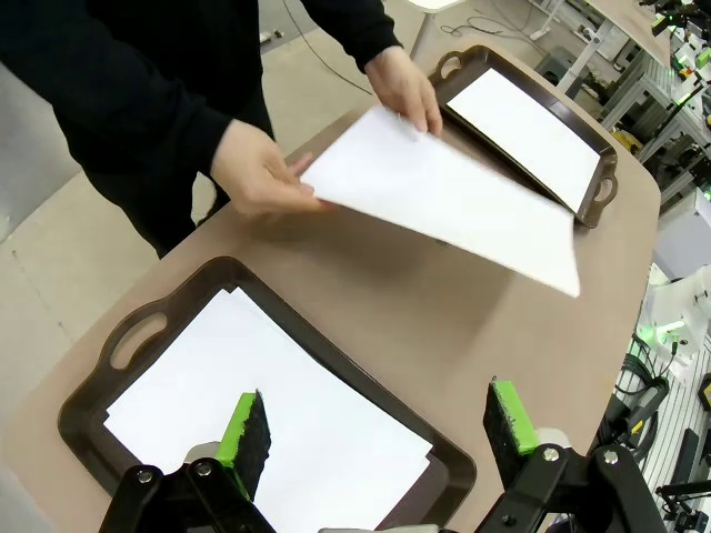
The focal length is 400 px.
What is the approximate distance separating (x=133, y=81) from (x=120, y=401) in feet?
1.080

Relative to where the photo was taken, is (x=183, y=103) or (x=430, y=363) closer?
(x=183, y=103)

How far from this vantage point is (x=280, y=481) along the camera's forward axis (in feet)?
1.227

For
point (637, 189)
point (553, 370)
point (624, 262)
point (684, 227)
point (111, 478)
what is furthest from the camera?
point (684, 227)

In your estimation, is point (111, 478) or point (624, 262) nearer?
point (111, 478)

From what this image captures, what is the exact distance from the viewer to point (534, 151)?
658 mm

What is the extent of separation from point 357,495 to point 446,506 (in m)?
0.101

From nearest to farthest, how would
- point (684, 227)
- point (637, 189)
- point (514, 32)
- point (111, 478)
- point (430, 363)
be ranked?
point (111, 478), point (430, 363), point (637, 189), point (684, 227), point (514, 32)

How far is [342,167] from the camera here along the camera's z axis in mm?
416

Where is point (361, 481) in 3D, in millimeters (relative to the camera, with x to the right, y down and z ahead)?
(10, 229, 391)

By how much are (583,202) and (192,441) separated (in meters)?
0.710

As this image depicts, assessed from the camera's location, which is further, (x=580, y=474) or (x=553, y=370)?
(x=553, y=370)

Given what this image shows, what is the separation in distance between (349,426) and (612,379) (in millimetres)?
417

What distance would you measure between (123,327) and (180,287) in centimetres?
7.8

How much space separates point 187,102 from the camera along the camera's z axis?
13.90 inches

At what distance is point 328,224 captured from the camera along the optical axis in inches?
20.17

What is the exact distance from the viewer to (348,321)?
0.465 m

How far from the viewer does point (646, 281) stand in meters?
0.612

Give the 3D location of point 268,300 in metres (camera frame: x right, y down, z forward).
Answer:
(-0.093, 0.035, 0.437)

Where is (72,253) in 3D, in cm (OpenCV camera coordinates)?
(-107.5, -5.7, 128.2)

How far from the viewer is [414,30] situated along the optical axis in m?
2.223

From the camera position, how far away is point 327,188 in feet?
1.303

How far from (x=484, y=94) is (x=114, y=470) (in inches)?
32.64
